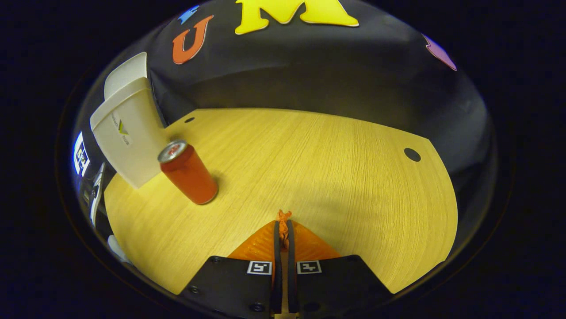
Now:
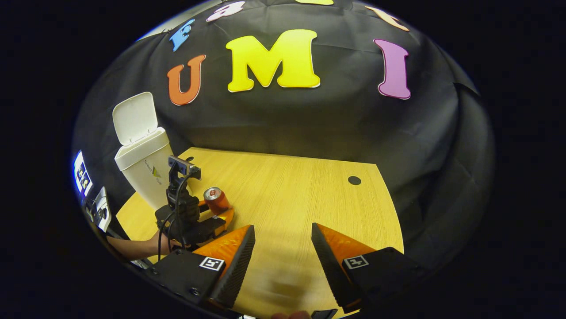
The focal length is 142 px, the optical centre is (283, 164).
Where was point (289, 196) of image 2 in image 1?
[319, 166]
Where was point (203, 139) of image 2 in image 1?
[209, 97]
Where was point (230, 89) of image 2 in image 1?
[237, 32]
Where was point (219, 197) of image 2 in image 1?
[179, 156]
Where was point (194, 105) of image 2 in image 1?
[196, 59]
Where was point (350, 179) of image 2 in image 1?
[406, 151]
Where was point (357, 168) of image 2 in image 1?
[412, 139]
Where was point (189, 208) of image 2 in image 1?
moved
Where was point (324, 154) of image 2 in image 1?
[368, 114]
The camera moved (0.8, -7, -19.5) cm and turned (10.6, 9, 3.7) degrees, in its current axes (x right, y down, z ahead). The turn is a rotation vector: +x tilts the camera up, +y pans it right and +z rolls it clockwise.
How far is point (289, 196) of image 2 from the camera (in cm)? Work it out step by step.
In image 1: (319, 166)
Lens distortion: small
Corrected for the turn = (319, 166) rotated by (-10.6, -9, -3.7) degrees = (297, 191)
Shift in x = 297 − 289 = 8 px, too small to triangulate
Depth ≈ 45.4 cm
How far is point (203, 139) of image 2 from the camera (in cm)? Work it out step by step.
In image 1: (209, 97)
Lens distortion: too large to triangulate
Depth ≈ 67.8 cm
